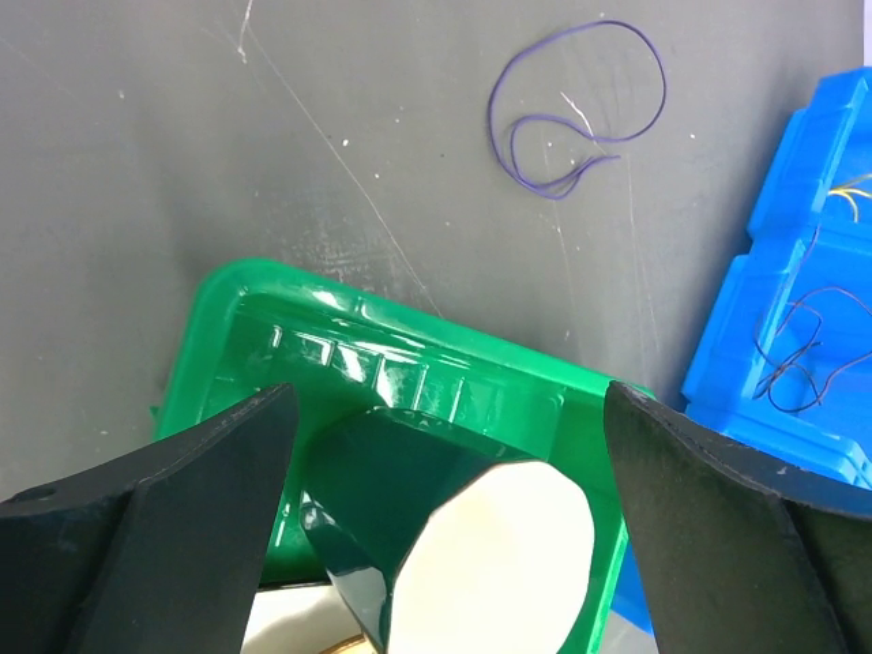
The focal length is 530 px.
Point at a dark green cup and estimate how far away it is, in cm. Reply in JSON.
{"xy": [453, 541], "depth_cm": 15.5}
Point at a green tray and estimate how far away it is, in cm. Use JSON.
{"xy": [270, 323], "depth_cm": 22.9}
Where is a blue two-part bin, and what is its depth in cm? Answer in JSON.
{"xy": [824, 150], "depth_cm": 40.7}
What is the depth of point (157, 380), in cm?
21.0
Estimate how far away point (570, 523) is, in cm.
18.3
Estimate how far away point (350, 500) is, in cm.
18.3
